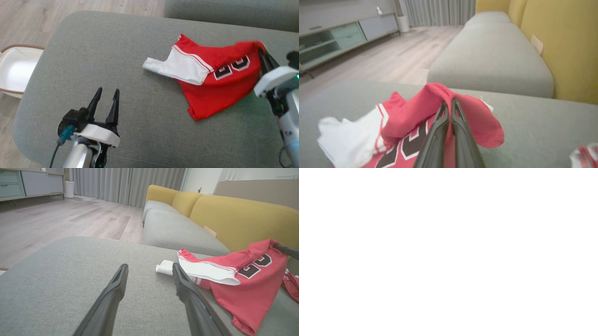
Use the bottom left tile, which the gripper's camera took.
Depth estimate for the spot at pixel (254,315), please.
It's 22.2 centimeters away.

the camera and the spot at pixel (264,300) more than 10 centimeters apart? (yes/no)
yes

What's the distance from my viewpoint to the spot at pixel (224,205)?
Roughly 98.2 centimeters.

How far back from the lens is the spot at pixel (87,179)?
Around 309.2 centimeters.

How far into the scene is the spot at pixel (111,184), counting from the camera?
The camera is 317.7 centimeters from the spot at pixel (111,184).

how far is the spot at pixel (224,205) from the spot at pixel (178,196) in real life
The distance is about 153.2 centimeters.

